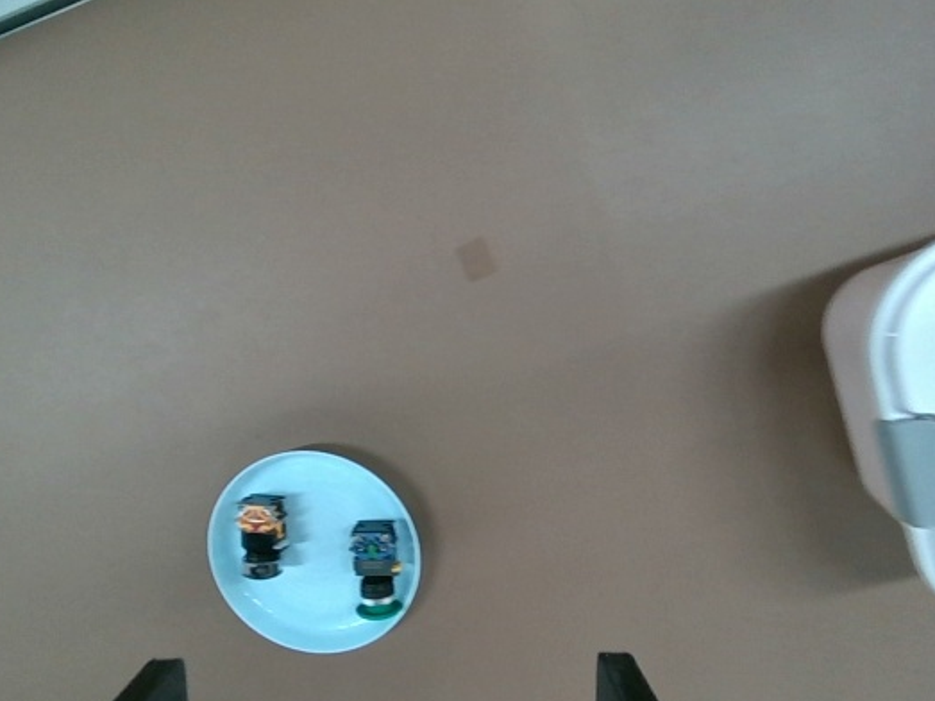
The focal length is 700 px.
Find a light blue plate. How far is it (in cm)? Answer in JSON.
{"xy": [301, 608], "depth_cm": 61.0}
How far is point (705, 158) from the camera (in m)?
0.50
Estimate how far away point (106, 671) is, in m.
0.66
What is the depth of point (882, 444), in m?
0.39
